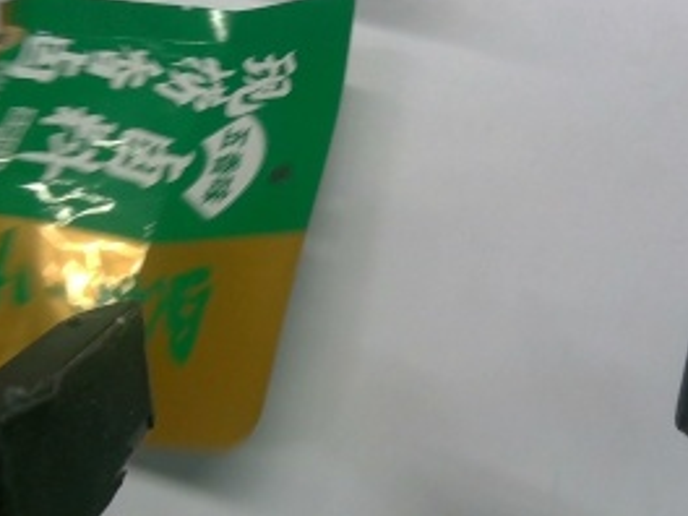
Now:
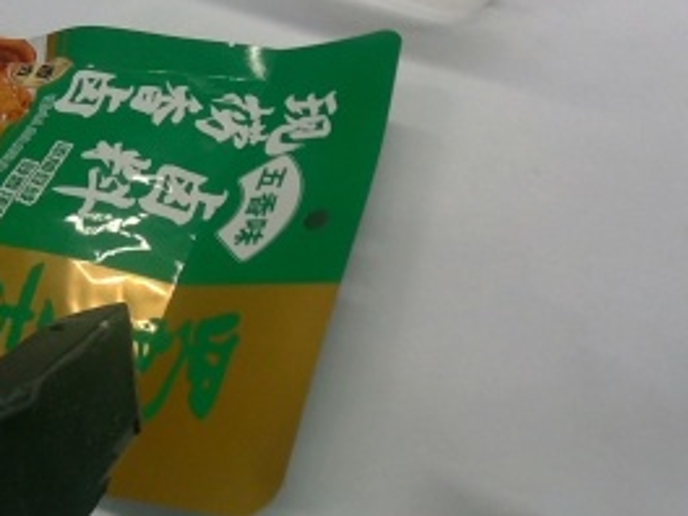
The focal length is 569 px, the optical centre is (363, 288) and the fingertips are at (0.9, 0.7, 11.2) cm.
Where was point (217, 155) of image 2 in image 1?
[179, 117]
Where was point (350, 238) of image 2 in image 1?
[313, 192]
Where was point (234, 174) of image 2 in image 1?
[199, 135]
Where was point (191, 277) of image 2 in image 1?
[162, 236]
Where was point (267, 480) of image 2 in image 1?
[244, 416]
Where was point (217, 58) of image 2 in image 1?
[172, 22]
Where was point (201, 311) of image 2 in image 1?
[174, 267]
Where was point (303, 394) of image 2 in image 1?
[275, 335]
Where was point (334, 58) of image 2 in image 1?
[290, 19]
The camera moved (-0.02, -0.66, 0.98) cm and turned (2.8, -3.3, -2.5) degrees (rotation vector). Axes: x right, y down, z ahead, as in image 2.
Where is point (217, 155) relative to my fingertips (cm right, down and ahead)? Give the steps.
Match in image 1: (179, 117)
Lens distortion: small
With the camera's turn undone = (179, 117) rotated by (-2.8, 3.3, 2.5) degrees = (224, 143)
Parallax in y = 143 − 155 = -12 px
Pixels from centre = 143 − 288 = -145 px
Depth = (focal length × move down − pixels from centre × move ahead) ÷ parallax = (569 × (-0.66) − (-145) × 0.98) ÷ (-12) = (-375.54 − (-142.1)) ÷ (-12) = -233.44 ÷ (-12) = 19.5 cm
Right of the camera = (x − centre x) × depth ÷ focal length = (217 − 363) × 19.5 ÷ 569 = -5.0 cm
Down from the camera = (y − centre y) × depth ÷ focal length = (155 − 288) × 19.5 ÷ 569 = -4.6 cm
From the fingertips = (right, down, depth) − fingertips = (-5.0, -4.6, 19.5) − (0.9, 0.7, 11.2) = (-5.9, -5.3, 8.3) cm
Between the fingers? no
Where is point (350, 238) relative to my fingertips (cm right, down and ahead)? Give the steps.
Match in image 1: (313, 192)
Lens distortion: small
With the camera's turn undone = (313, 192) rotated by (-2.8, 3.3, 2.5) degrees = (350, 219)
Parallax in y = 219 − 238 = -19 px
Pixels from centre = 219 − 288 = -69 px
Depth = (focal length × move down − pixels from centre × move ahead) ÷ parallax = (569 × (-0.66) − (-69) × 0.98) ÷ (-19) = (-375.54 − (-67.62)) ÷ (-19) = -307.92 ÷ (-19) = 16.2 cm
Right of the camera = (x − centre x) × depth ÷ focal length = (350 − 363) × 16.2 ÷ 569 = -0.4 cm
Down from the camera = (y − centre y) × depth ÷ focal length = (238 − 288) × 16.2 ÷ 569 = -1.4 cm
From the fingertips = (right, down, depth) − fingertips = (-0.4, -1.4, 16.2) − (0.9, 0.7, 11.2) = (-1.3, -2.1, 5.0) cm
Between the fingers? no
